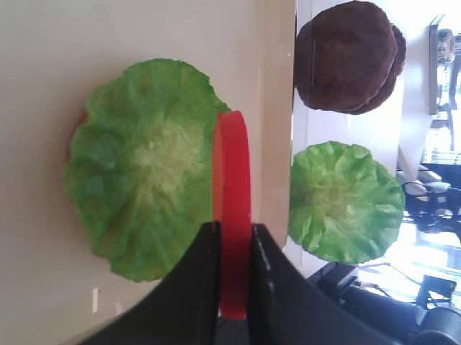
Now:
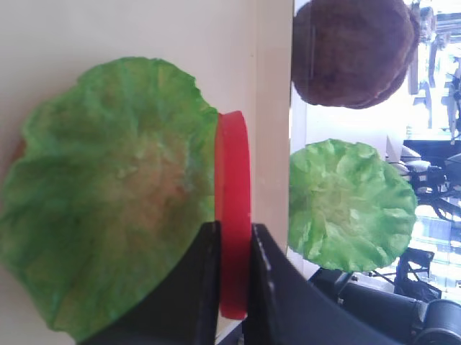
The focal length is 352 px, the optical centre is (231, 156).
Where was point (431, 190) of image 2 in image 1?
[450, 213]
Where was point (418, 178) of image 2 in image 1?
[437, 199]
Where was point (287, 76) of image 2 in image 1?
[289, 84]
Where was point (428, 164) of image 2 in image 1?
[448, 185]
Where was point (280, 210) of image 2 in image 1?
[282, 200]
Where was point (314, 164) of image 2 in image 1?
[315, 164]
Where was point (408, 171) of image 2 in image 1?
[426, 191]
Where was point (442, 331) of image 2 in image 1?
[437, 333]
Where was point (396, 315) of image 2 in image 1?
[396, 316]
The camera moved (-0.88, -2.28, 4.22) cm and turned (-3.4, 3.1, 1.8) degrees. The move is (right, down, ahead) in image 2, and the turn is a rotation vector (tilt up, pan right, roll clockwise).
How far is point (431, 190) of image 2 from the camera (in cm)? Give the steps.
Same point in image 1: (450, 213)
Lens distortion: small
Corrected for the turn = (450, 213) rotated by (3.4, -3.1, -1.8) degrees = (424, 184)
Shift in x = 424 - 431 = -7 px, too small to triangulate
Depth ≈ 141.0 cm
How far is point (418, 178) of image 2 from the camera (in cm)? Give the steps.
Same point in image 1: (437, 199)
Lens distortion: small
Corrected for the turn = (437, 199) rotated by (3.4, -3.1, -1.8) degrees = (412, 171)
Shift in y = 171 - 178 = -7 px, too small to triangulate
Depth ≈ 136.2 cm
